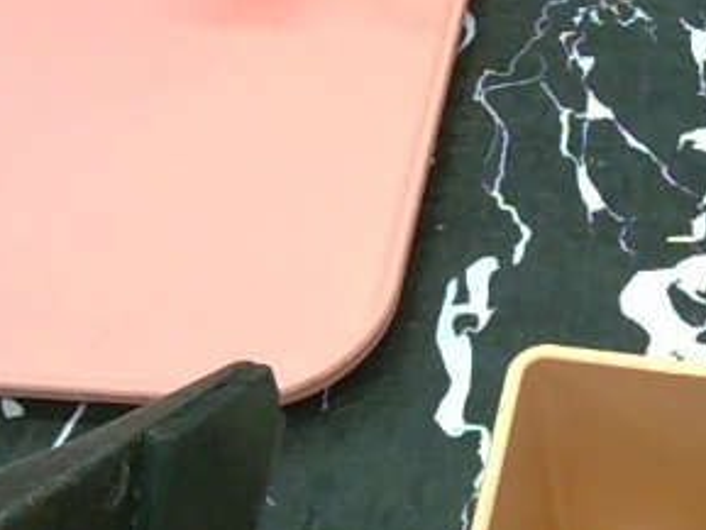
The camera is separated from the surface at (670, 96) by 30 centimetres.
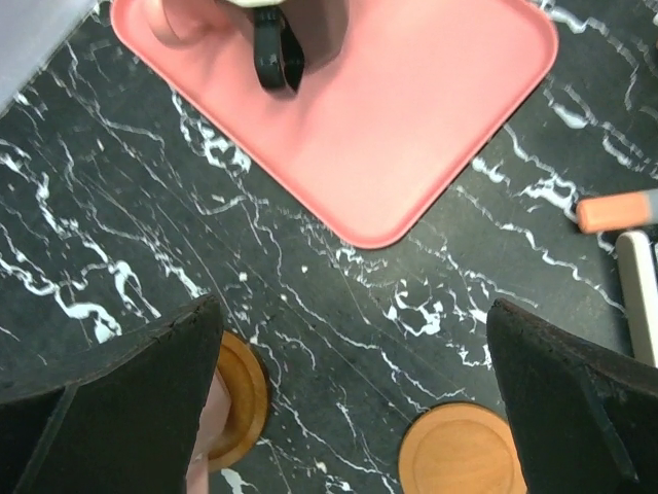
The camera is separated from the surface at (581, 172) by 31 centimetres.
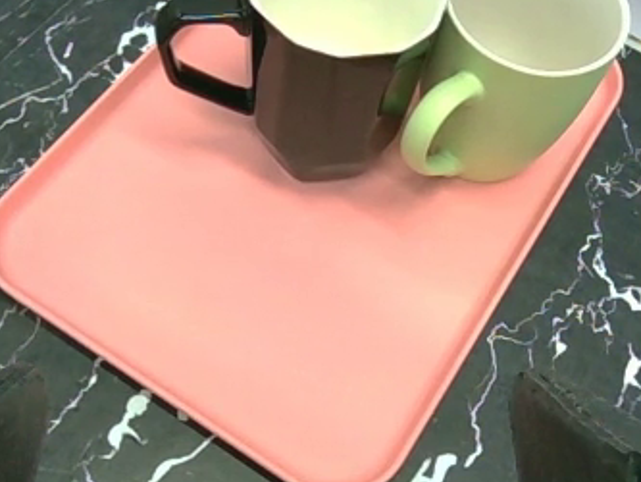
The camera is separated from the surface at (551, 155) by 45 centimetres.
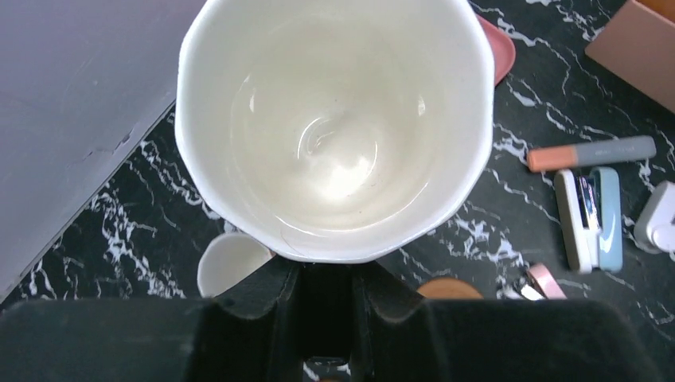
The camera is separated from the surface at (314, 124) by 12 centimetres.
